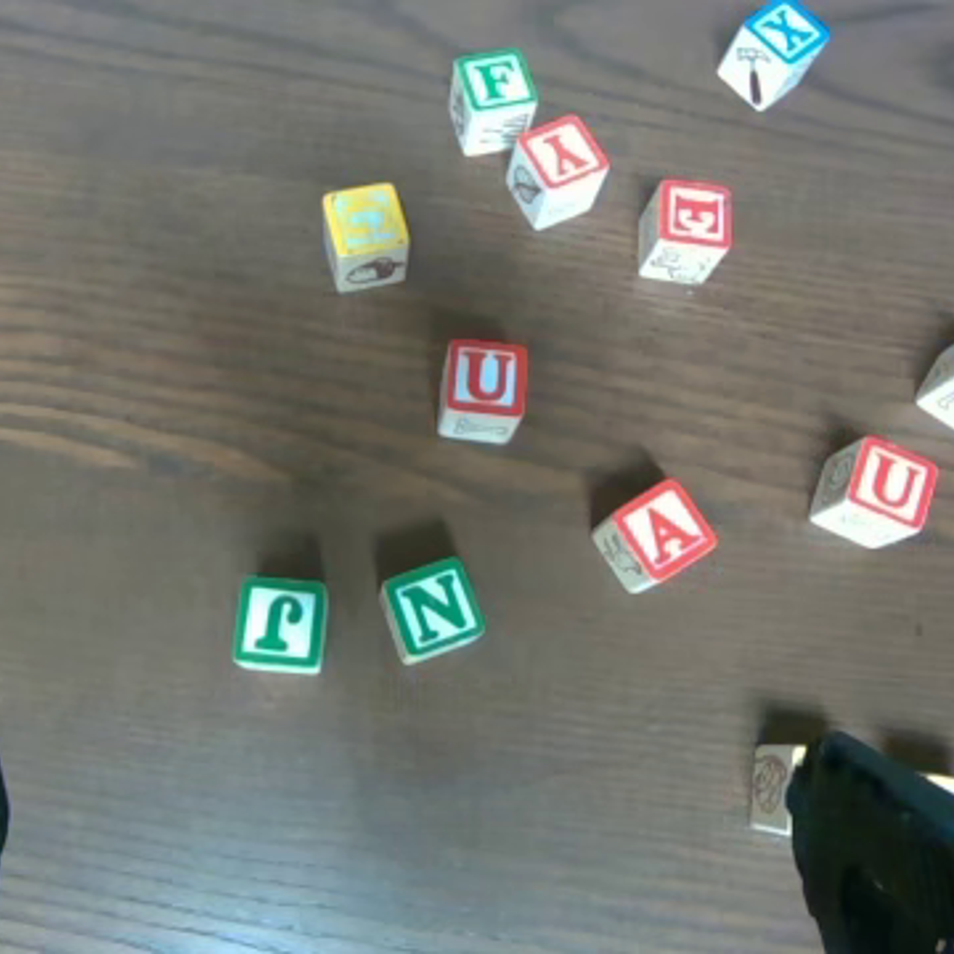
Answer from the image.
Coming at the red-faced cube seen at (653,539) from the side opposite the green-lettered cube seen at (274,645): is that the right or left in the camera image?
a. left
b. right
Answer: b.
Suppose a light puff of air blows the red-faced cube seen at (653,539) slightly toward the camera's left. Do the red-faced cube seen at (653,539) and the green-lettered cube seen at (274,645) end up closer together or further apart?
a. closer together
b. further apart
Answer: a.
